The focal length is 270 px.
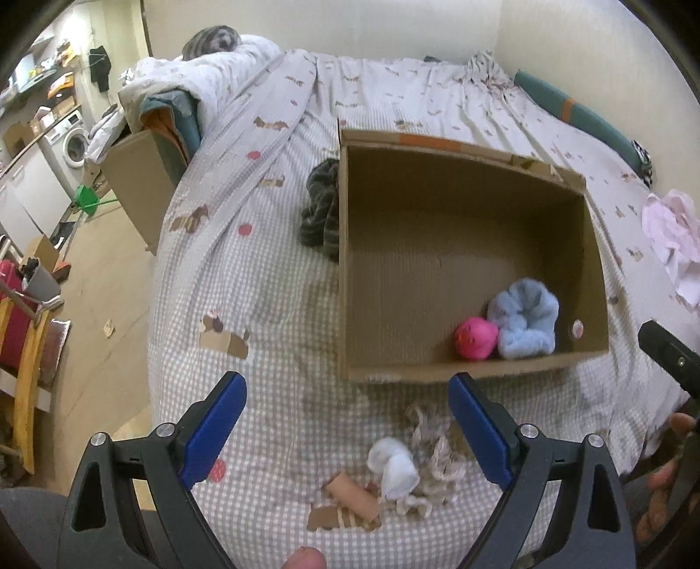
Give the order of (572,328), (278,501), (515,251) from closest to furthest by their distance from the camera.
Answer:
(278,501)
(572,328)
(515,251)

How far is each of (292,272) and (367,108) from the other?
57.2 centimetres

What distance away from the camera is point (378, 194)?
269 mm

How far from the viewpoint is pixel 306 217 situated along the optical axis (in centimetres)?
35.9

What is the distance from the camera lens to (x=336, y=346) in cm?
27.1

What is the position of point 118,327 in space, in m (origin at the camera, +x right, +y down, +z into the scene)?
(-0.936, 0.119, 0.802)

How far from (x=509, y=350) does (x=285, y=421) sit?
0.227 metres

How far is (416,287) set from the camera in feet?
0.932

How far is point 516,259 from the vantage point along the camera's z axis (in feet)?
0.969

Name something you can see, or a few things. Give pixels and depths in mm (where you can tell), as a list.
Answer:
- cardboard box [350,280]
- white puff [393,465]: 170 mm

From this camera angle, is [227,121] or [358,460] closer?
[358,460]

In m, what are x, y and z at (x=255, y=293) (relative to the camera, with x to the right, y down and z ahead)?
(-0.105, -0.005, 0.297)

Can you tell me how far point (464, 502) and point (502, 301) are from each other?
0.211m

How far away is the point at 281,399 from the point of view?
22.9 cm

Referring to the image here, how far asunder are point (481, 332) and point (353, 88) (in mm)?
881

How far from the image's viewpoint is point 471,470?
19.9 cm

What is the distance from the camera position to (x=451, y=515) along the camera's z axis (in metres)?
0.167

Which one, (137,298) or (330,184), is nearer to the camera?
(330,184)
